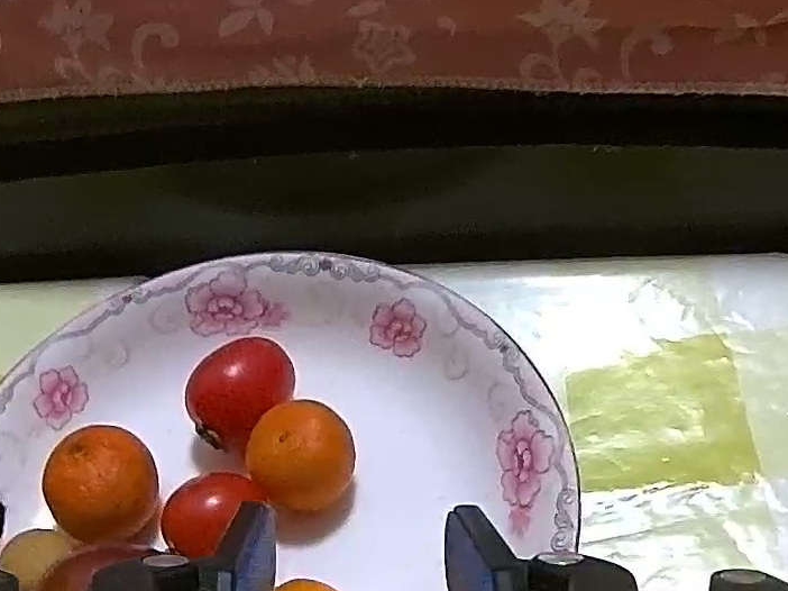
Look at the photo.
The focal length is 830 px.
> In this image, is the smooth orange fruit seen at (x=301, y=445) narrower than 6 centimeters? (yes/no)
yes
